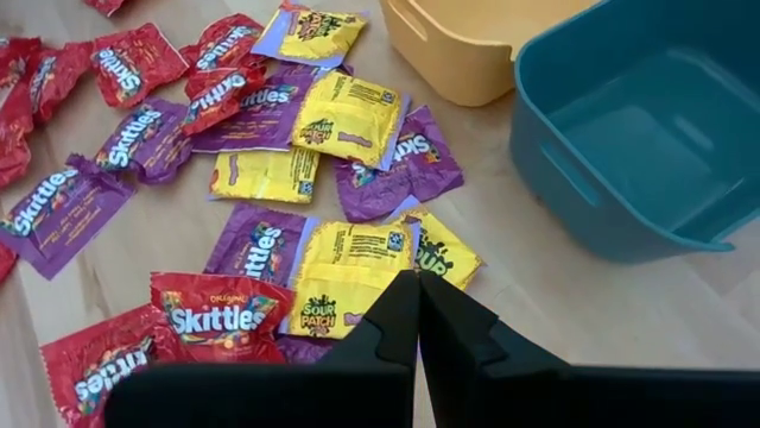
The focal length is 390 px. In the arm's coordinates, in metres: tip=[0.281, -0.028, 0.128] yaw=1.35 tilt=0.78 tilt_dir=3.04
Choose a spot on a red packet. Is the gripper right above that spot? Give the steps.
Red packet: pixel (226, 310)
Where the gripper would land: (425, 337)
Error right in the image ≈ -0.111 m
Error up in the image ≈ 0.011 m
Image right, in the arm's axes = (cos(yaw), sin(yaw)) = (cos(1.35), sin(1.35)) = (0.219, 0.976)
Image up, in the arm's axes = (-sin(yaw), cos(yaw)) = (-0.976, 0.219)
Move = error right × image right + error up × image up = -0.111 × (0.219, 0.976) + 0.011 × (-0.976, 0.219) = (-0.035, -0.106) m
Goal = tip + move = (0.281, -0.028) + (-0.035, -0.106) = (0.246, -0.134) m
Distance to move = √((-0.035)² + (-0.106)²) = 0.112 m
Lined up (within 0.02 m)? 0.112 ≥ 0.02, so no
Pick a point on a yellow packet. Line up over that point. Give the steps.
Yellow packet: pixel (259, 174)
Where the gripper would land: (425, 337)
Error right in the image ≈ -0.114 m
Error up in the image ≈ 0.113 m
Image right, in the arm's axes = (cos(yaw), sin(yaw)) = (cos(1.35), sin(1.35)) = (0.219, 0.976)
Image up, in the arm's axes = (-sin(yaw), cos(yaw)) = (-0.976, 0.219)
Move = error right × image right + error up × image up = -0.114 × (0.219, 0.976) + 0.113 × (-0.976, 0.219) = (-0.135, -0.087) m
Goal = tip + move = (0.281, -0.028) + (-0.135, -0.087) = (0.146, -0.115) m
Distance to move = √((-0.135)² + (-0.087)²) = 0.161 m
Lined up to begin with (within 0.02 m)? 0.161 ≥ 0.02, so no
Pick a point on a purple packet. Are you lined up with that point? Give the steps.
Purple packet: pixel (59, 218)
Where the gripper would land: (425, 337)
Error right in the image ≈ -0.260 m
Error up in the image ≈ 0.082 m
Image right, in the arm's axes = (cos(yaw), sin(yaw)) = (cos(1.35), sin(1.35)) = (0.219, 0.976)
Image up, in the arm's axes = (-sin(yaw), cos(yaw)) = (-0.976, 0.219)
Move = error right × image right + error up × image up = -0.260 × (0.219, 0.976) + 0.082 × (-0.976, 0.219) = (-0.137, -0.236) m
Goal = tip + move = (0.281, -0.028) + (-0.137, -0.236) = (0.144, -0.264) m
Distance to move = √((-0.137)² + (-0.236)²) = 0.273 m
Lined up (within 0.02 m)? 0.273 ≥ 0.02, so no
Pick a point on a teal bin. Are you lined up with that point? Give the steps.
Teal bin: pixel (634, 144)
Where the gripper would land: (425, 337)
Error right in the image ≈ 0.156 m
Error up in the image ≈ 0.131 m
Image right, in the arm's axes = (cos(yaw), sin(yaw)) = (cos(1.35), sin(1.35)) = (0.219, 0.976)
Image up, in the arm's axes = (-sin(yaw), cos(yaw)) = (-0.976, 0.219)
Move = error right × image right + error up × image up = 0.156 × (0.219, 0.976) + 0.131 × (-0.976, 0.219) = (-0.094, 0.181) m
Goal = tip + move = (0.281, -0.028) + (-0.094, 0.181) = (0.187, 0.153) m
Distance to move = √((-0.094)² + 0.181²) = 0.204 m
Lined up (within 0.02 m)? 0.204 ≥ 0.02, so no
